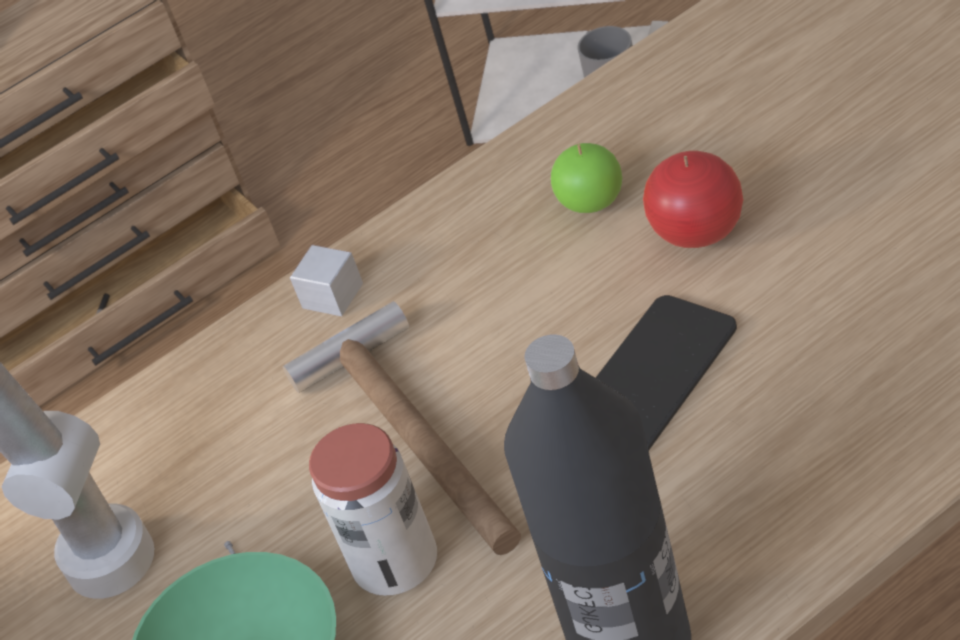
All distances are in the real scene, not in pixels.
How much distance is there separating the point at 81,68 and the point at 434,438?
3.993 ft

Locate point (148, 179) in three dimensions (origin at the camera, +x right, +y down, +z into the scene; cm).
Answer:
(-48.0, -20.4, 260.4)

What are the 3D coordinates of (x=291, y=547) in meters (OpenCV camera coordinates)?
(-0.148, 0.179, 1.412)

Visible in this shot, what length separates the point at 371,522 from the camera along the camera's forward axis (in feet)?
4.229

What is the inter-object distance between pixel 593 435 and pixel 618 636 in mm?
189

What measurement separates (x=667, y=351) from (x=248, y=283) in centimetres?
134.0

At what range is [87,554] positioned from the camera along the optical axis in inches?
55.02

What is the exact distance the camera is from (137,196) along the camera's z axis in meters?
2.616

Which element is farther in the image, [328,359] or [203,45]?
[203,45]

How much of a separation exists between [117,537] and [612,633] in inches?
16.78

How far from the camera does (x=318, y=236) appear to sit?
273.6 cm

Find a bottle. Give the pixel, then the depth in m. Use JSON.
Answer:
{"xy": [592, 503], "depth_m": 1.102}

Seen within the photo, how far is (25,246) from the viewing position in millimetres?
2509

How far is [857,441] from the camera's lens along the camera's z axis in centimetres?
136.4

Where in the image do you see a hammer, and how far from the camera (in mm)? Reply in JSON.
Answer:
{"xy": [403, 417], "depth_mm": 1446}

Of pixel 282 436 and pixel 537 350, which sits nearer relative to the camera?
pixel 537 350

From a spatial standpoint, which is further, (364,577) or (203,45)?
(203,45)

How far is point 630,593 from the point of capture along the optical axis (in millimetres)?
1174

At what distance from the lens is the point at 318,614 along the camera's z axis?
1332mm
